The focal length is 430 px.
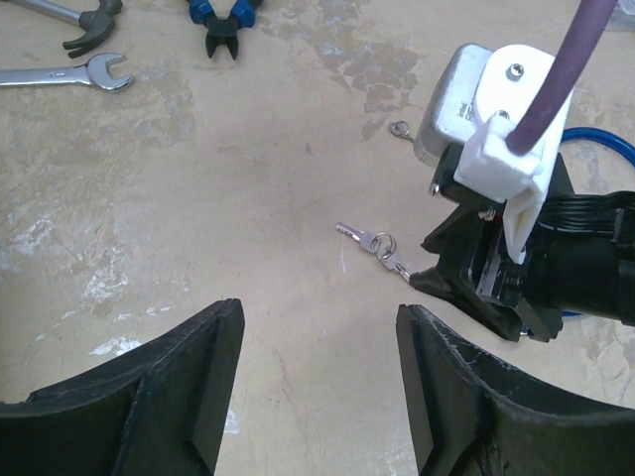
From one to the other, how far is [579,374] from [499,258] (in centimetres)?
27.5

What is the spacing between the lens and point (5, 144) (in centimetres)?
34.6

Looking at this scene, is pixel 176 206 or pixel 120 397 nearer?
pixel 120 397

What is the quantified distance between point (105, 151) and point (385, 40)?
28.3 centimetres

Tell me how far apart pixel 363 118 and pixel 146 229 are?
0.706ft

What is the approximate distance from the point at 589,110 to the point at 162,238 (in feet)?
1.50

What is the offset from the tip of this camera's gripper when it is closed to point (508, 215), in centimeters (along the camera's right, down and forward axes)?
(7.3, -3.4, 1.1)

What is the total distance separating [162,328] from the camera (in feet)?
1.08

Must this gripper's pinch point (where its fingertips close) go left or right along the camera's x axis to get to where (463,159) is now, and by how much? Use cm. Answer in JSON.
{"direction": "right", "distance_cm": 4.7}

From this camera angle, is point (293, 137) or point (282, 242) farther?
point (293, 137)

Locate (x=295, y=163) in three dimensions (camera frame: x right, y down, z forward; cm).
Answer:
(-1.9, -6.6, 37.9)

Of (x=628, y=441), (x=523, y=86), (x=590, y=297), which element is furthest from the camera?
(x=590, y=297)

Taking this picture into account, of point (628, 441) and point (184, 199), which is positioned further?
point (184, 199)

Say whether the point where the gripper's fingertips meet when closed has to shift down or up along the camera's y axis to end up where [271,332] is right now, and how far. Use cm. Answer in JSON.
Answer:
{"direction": "down", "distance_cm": 4.9}

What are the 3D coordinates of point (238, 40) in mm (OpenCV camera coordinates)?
(-73, -184, 401)

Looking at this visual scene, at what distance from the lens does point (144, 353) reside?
9.6 cm

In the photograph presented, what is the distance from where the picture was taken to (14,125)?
0.35 metres

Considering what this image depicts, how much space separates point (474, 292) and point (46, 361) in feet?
0.98

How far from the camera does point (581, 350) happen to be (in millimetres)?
376

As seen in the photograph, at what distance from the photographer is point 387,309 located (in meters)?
0.36

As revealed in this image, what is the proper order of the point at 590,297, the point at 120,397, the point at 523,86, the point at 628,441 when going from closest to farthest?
the point at 628,441, the point at 120,397, the point at 523,86, the point at 590,297

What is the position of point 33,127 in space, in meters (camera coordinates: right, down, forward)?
(-0.227, -0.089, 0.352)

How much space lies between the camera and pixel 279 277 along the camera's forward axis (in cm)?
35.2

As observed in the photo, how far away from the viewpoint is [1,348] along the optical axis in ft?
1.02

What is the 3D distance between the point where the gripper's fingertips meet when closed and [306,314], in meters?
0.20

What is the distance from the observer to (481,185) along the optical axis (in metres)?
0.14

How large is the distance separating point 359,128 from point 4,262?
30.4 centimetres
